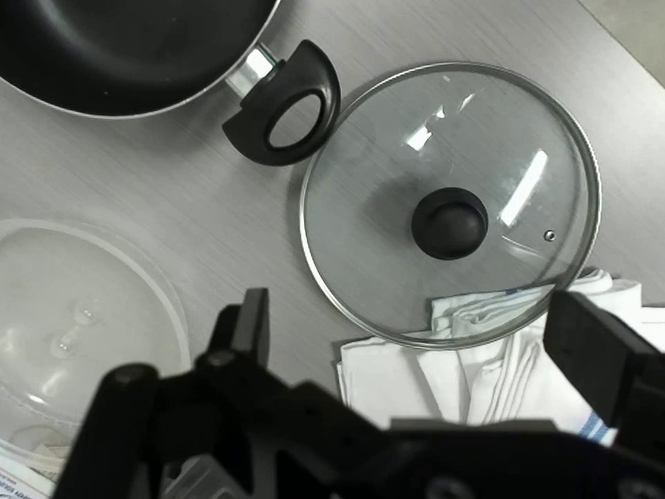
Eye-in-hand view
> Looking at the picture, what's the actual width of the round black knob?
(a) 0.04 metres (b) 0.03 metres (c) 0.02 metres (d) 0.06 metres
(d)
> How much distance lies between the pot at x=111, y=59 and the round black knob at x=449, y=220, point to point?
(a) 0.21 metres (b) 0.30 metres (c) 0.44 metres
(b)
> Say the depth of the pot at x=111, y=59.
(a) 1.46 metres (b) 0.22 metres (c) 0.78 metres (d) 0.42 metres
(d)
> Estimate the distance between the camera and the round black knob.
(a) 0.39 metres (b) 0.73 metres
(a)
